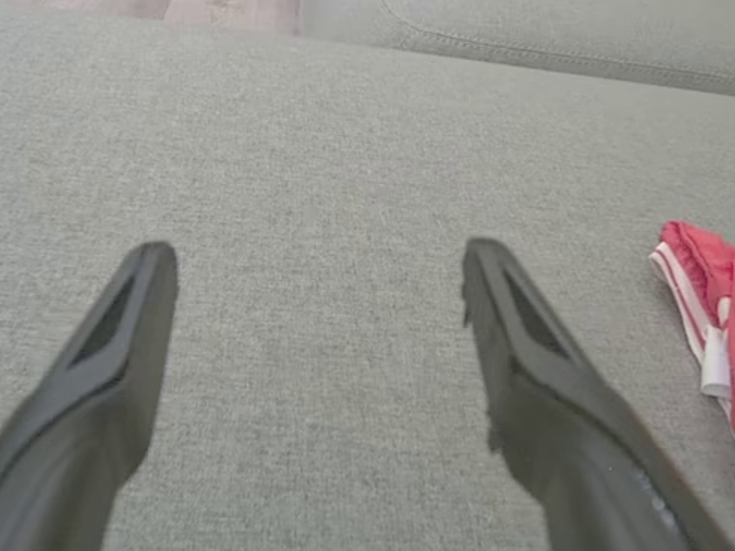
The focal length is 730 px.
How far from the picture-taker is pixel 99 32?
0.414m

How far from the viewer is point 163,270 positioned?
97 mm

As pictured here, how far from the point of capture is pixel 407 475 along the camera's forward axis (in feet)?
0.711

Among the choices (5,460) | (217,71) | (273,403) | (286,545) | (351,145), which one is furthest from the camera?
(217,71)

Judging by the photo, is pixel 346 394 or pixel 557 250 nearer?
pixel 346 394

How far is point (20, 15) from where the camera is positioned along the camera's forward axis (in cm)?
41.8

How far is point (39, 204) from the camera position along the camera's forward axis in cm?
26.8

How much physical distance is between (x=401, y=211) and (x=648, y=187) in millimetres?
134

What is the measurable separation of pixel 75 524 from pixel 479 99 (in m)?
0.377

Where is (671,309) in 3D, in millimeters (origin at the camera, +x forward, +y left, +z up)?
(291, -116, -12)

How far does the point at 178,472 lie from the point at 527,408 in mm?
142

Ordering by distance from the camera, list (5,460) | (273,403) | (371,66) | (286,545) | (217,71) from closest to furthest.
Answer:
(5,460), (286,545), (273,403), (217,71), (371,66)

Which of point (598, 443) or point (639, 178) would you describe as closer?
point (598, 443)

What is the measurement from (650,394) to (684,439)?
18mm

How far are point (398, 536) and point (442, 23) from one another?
1.794ft

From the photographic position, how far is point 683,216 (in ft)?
1.131

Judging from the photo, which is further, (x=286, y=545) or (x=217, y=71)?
(x=217, y=71)

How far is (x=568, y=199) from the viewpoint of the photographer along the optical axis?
0.336 m

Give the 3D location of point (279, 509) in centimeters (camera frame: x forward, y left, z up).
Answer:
(20.2, 2.4, -6.3)

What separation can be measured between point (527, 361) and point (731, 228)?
30.0 centimetres

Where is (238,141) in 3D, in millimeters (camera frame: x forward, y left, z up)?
(327, 59, 61)

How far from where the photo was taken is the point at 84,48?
15.25 inches

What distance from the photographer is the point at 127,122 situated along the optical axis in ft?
1.061
